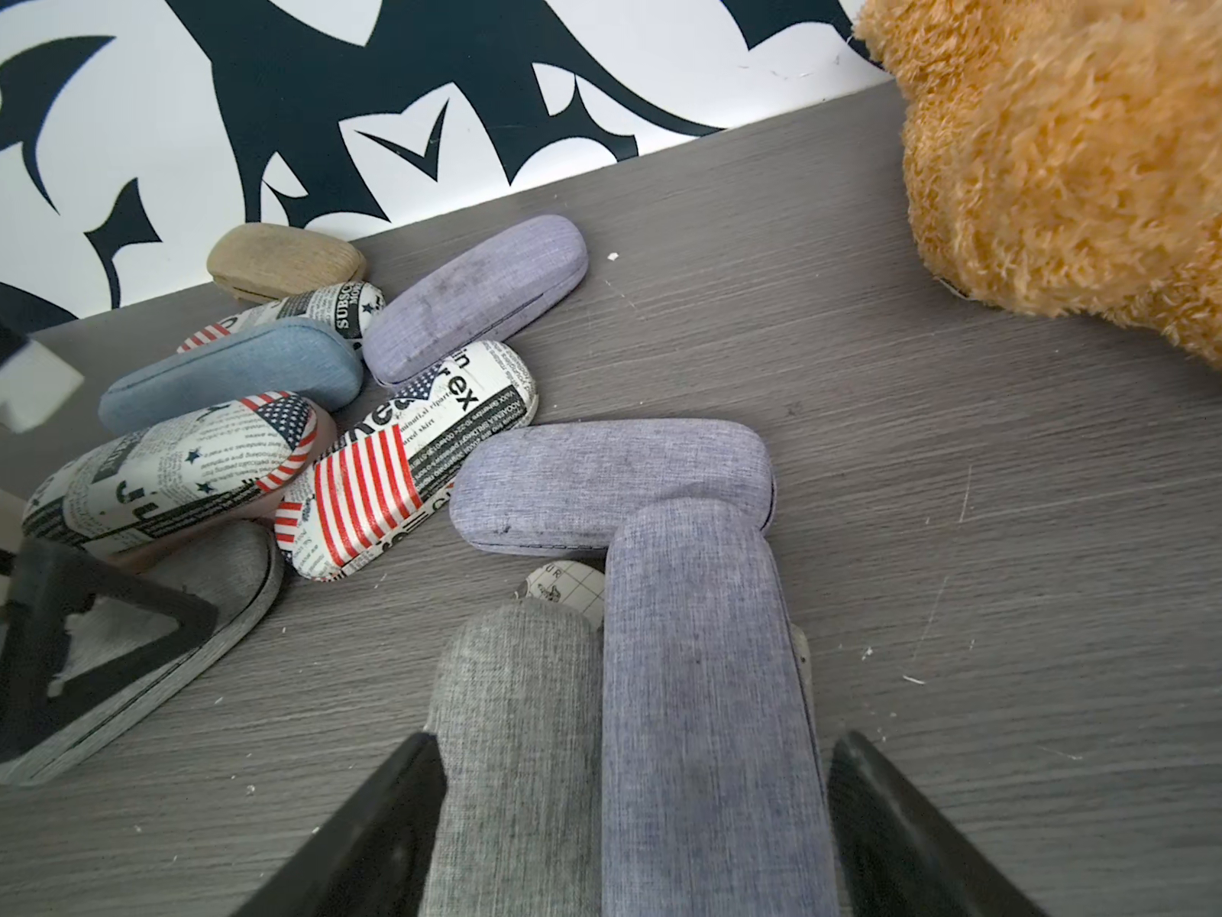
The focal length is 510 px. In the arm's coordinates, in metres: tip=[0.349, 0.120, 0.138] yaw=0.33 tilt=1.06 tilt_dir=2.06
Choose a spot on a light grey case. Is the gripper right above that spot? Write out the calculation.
Light grey case: at (517, 754)
Going straight down, the gripper lands at: (701, 776)
Error right in the picture ≈ -0.055 m
Error up in the picture ≈ 0.006 m
Picture right, in the arm's axes = (cos(yaw), sin(yaw)) = (cos(0.33), sin(0.33)) = (0.946, 0.324)
Picture up, in the arm's axes = (-sin(yaw), cos(yaw)) = (-0.324, 0.946)
Move = error right · picture right + error up · picture up = -0.055 · (0.946, 0.324) + 0.006 · (-0.324, 0.946) = (-0.054, -0.012) m
Goal = tip + move = (0.349, 0.120) + (-0.054, -0.012) = (0.295, 0.108) m
Length of the move = √((-0.054)² + (-0.012)²) = 0.055 m
Lined up (within 0.02 m)? 0.055 ≥ 0.02, so no
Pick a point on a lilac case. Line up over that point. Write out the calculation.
Lilac case: at (699, 675)
Going straight down, the gripper lands at: (701, 776)
Error right in the picture ≈ 0.000 m
Error up in the picture ≈ 0.025 m
Picture right, in the arm's axes = (cos(yaw), sin(yaw)) = (cos(0.33), sin(0.33)) = (0.946, 0.324)
Picture up, in the arm's axes = (-sin(yaw), cos(yaw)) = (-0.324, 0.946)
Move = error right · picture right + error up · picture up = 0.000 · (0.946, 0.324) + 0.025 · (-0.324, 0.946) = (-0.008, 0.024) m
Goal = tip + move = (0.349, 0.120) + (-0.008, 0.024) = (0.341, 0.144) m
Length of the move = √((-0.008)² + 0.024²) = 0.025 m
Already lined up (within 0.02 m)? 0.025 ≥ 0.02, so no
